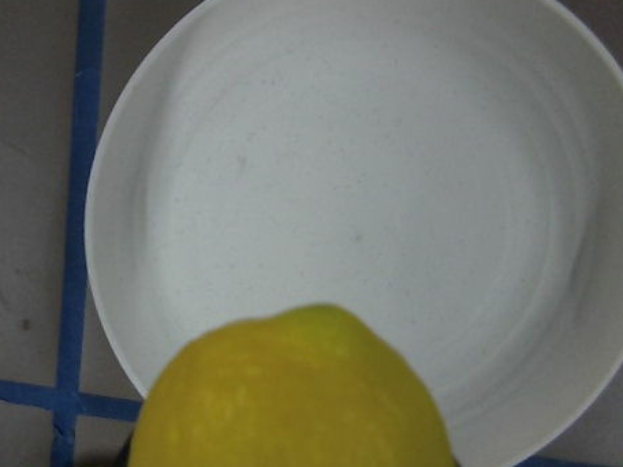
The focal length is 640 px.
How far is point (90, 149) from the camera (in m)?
0.246
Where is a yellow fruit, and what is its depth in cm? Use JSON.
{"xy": [288, 433], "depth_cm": 11.7}
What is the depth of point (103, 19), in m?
0.235
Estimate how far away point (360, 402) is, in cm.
12.5
